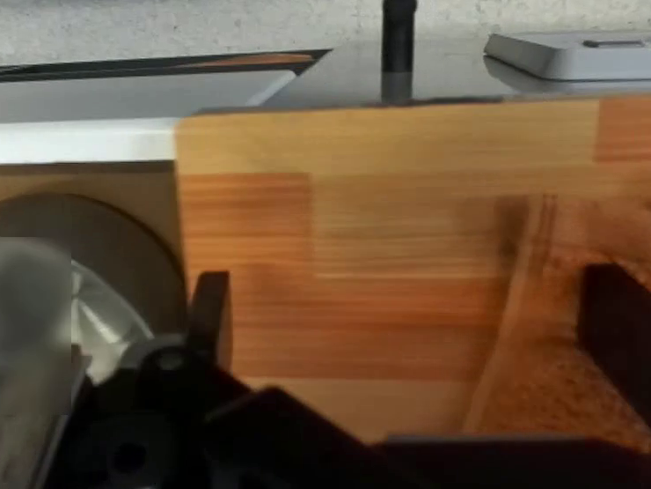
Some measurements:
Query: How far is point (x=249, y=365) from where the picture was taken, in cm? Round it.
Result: 19
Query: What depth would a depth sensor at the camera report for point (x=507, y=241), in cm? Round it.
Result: 17
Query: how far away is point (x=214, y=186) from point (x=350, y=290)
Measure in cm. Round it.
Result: 5
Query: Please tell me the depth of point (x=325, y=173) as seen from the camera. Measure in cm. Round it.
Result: 17
